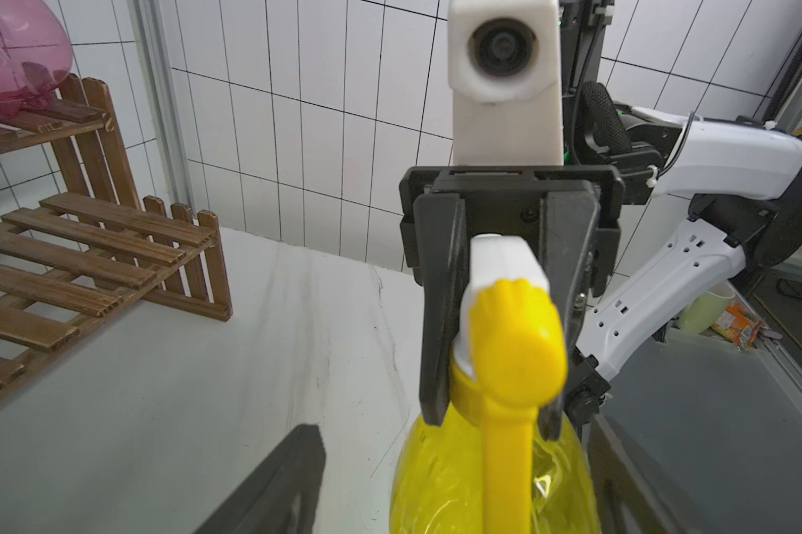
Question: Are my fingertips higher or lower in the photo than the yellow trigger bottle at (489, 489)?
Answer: higher

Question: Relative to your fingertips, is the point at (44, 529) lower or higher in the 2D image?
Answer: lower

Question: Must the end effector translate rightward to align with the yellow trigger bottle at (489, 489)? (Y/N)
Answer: Y

